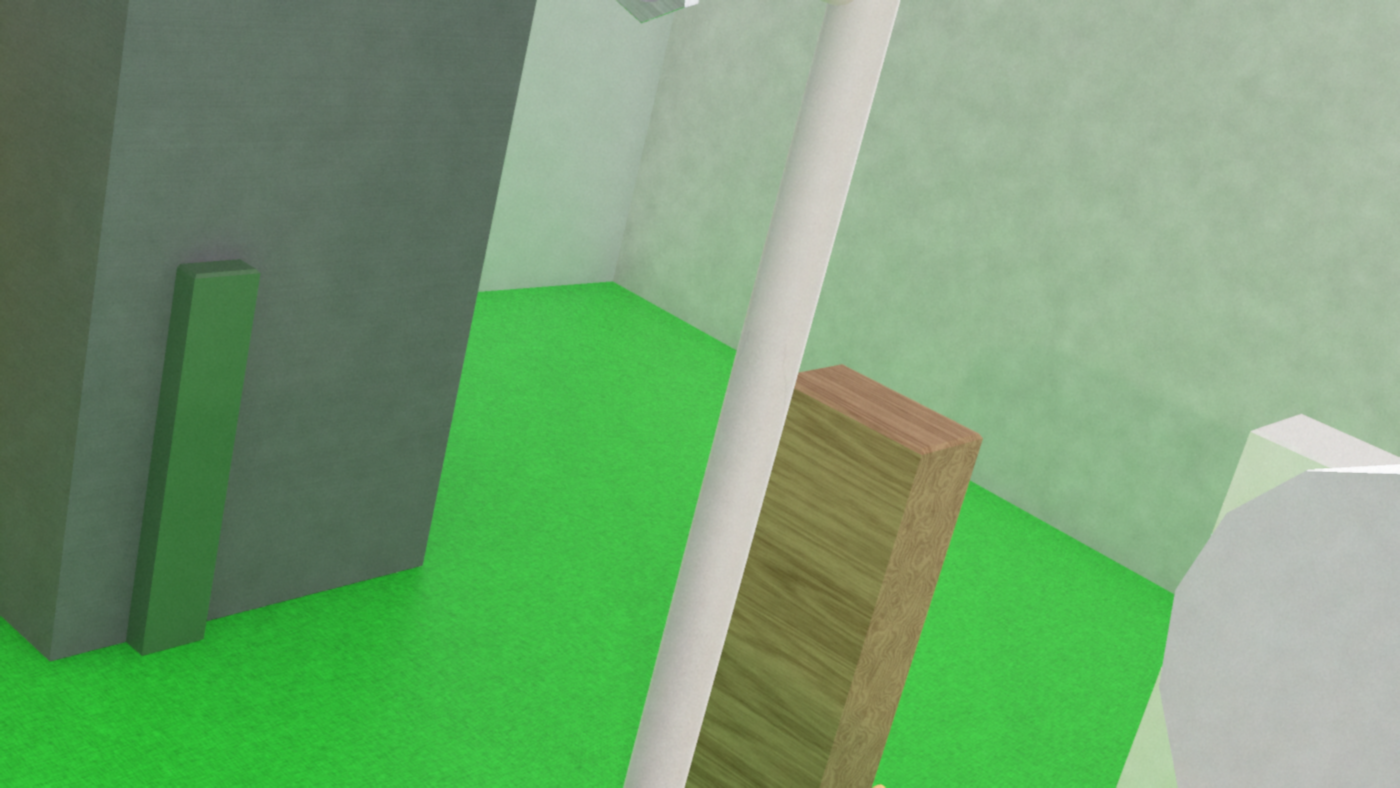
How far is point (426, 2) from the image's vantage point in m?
2.136

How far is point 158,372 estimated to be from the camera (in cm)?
206.5

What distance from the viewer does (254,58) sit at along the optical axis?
78.15 inches

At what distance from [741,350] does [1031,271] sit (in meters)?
3.054

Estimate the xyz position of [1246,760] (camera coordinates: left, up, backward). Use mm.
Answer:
(-117, -79, -381)

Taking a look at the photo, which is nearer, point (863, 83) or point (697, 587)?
point (863, 83)

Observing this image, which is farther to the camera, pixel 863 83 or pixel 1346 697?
pixel 1346 697

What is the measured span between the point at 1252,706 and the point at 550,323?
3.306m

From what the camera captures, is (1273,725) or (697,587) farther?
(1273,725)

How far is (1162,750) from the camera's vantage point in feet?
6.386

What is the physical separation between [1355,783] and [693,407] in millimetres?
3047

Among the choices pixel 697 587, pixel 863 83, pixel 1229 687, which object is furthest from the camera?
pixel 1229 687

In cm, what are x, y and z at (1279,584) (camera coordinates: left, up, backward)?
(-12.2, -4.0, -37.4)

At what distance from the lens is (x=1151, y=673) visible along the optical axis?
280.1cm

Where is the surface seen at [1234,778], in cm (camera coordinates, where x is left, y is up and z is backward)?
(-11.6, -8.3, -38.4)

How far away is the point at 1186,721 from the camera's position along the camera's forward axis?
39.4cm

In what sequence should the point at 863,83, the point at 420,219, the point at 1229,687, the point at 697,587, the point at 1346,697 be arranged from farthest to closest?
the point at 420,219 → the point at 1229,687 → the point at 1346,697 → the point at 697,587 → the point at 863,83

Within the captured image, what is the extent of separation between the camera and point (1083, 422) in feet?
10.516

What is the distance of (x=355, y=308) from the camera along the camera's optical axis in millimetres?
2254

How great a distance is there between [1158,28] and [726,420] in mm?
2935

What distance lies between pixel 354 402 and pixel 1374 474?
80.81 inches

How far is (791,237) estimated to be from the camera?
0.253 m

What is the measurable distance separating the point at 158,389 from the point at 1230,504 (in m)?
1.215
